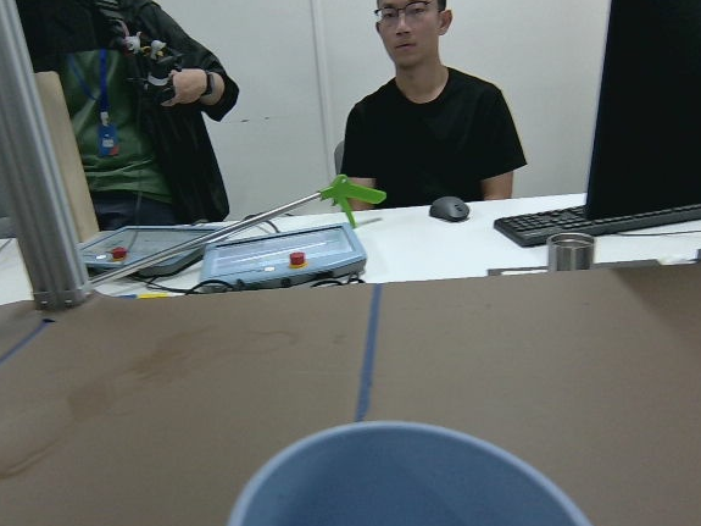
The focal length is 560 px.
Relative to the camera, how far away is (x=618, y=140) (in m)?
0.673

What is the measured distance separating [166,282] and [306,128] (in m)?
1.610

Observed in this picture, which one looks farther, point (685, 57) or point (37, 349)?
point (685, 57)

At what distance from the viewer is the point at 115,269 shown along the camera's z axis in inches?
41.14

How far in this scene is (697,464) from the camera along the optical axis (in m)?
0.365

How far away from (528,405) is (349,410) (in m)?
0.141

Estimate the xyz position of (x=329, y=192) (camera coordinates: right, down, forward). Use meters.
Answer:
(-0.044, -0.151, 1.206)

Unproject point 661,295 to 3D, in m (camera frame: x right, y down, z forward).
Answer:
(0.325, 0.034, 0.589)

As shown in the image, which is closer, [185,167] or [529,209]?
[529,209]

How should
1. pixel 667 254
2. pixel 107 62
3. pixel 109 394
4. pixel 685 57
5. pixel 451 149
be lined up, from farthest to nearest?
pixel 107 62
pixel 451 149
pixel 667 254
pixel 685 57
pixel 109 394

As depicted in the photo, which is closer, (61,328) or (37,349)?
(37,349)

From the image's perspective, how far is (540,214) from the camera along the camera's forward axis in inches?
45.09

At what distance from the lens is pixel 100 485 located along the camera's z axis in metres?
0.400

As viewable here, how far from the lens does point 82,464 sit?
0.423 meters

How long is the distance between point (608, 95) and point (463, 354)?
358 millimetres

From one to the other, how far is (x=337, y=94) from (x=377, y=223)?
1379mm

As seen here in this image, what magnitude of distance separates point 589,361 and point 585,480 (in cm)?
14.9

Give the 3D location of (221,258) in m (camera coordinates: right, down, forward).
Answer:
(-0.242, -0.009, 1.056)

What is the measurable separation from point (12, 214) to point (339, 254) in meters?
0.516

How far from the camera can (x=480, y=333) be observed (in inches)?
21.75

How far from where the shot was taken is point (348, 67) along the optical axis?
242.9 centimetres

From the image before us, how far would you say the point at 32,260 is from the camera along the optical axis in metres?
0.685

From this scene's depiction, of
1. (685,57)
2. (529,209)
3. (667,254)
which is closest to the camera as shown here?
(685,57)
